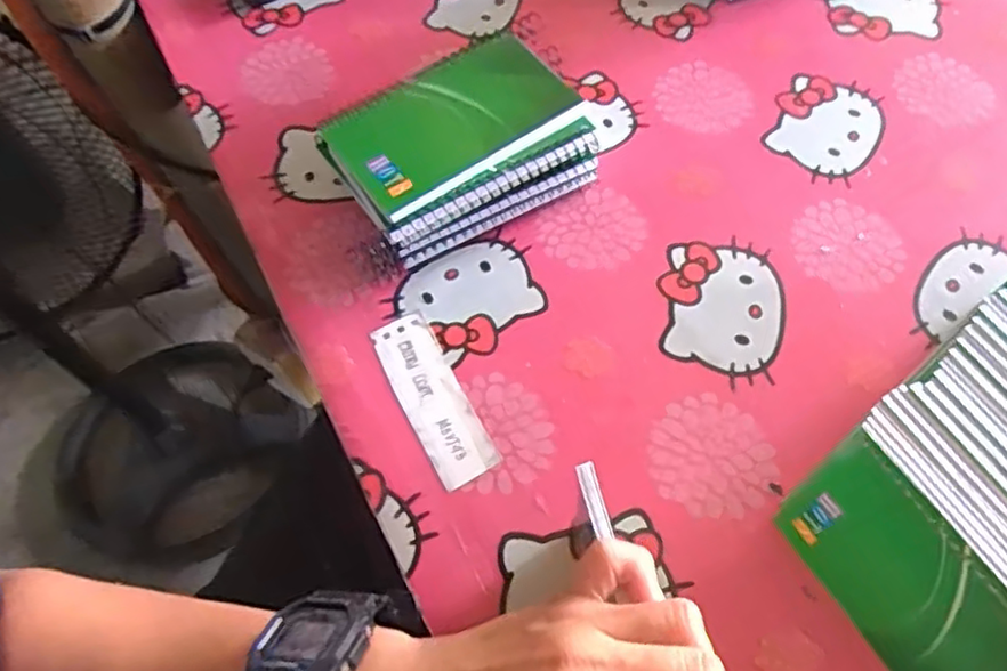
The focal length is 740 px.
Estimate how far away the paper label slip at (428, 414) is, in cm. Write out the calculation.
Edge pixels: (390, 322), (475, 479)
True size ≈ 9.6 cm
Size in pixels = √((475 − 390)² + (479 − 322)²) = 179 px
Distance from the camera = focal length × true size ÷ size in pixels = 740 × 9.6 ÷ 179 = 39.7 cm
